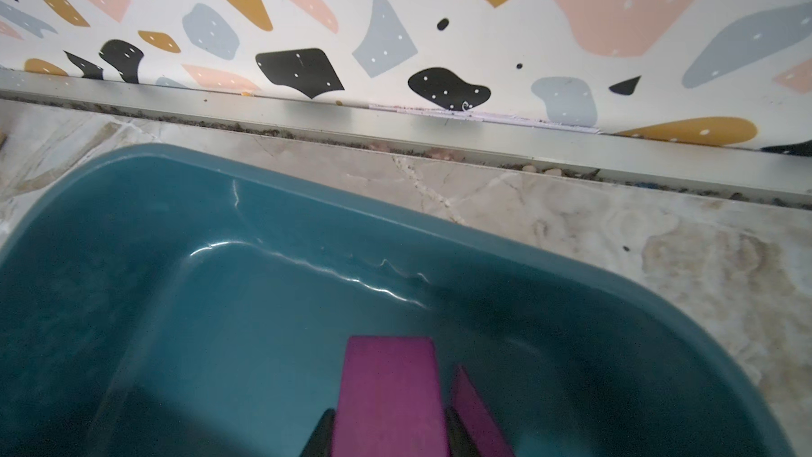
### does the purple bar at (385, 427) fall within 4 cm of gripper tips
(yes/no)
Yes

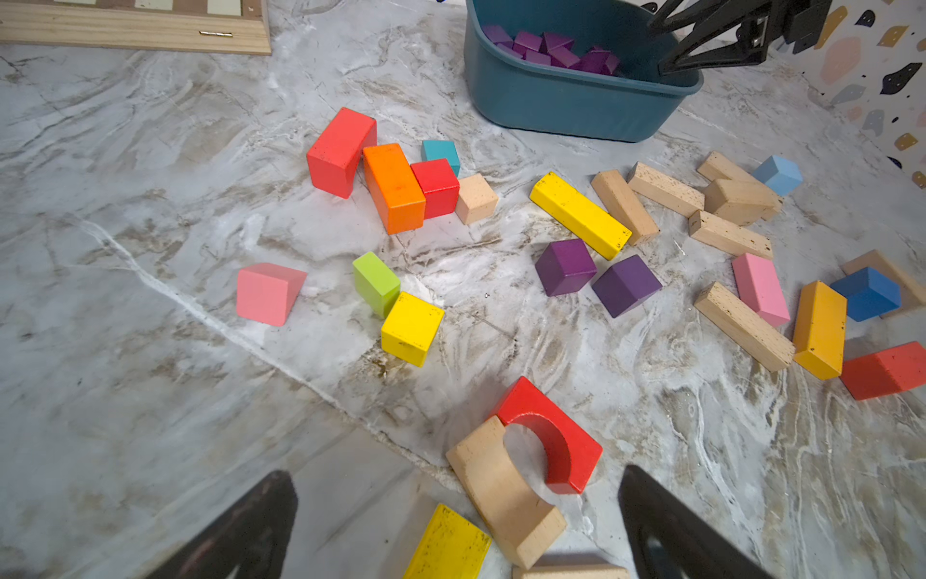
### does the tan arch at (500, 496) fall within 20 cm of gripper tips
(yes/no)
Yes

